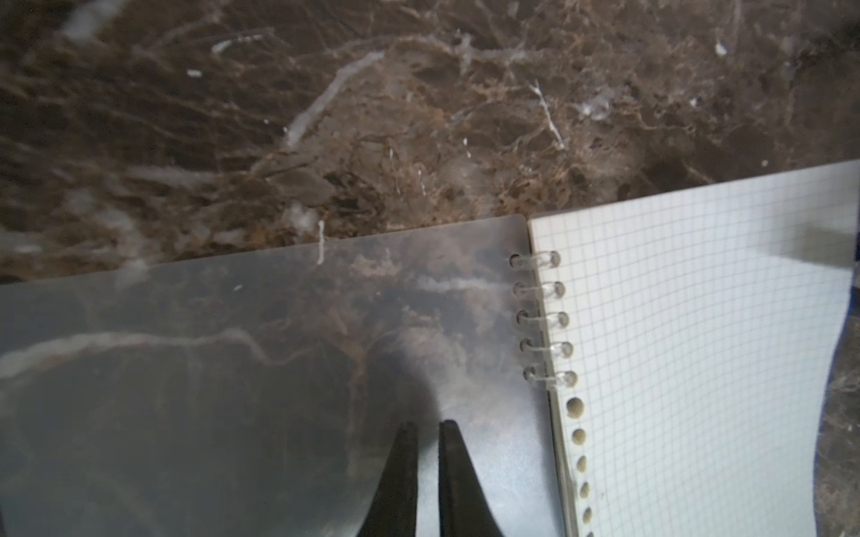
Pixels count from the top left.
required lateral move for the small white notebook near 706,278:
right
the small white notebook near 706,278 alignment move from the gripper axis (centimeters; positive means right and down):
(12.1, -2.5)
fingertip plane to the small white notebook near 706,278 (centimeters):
5.2
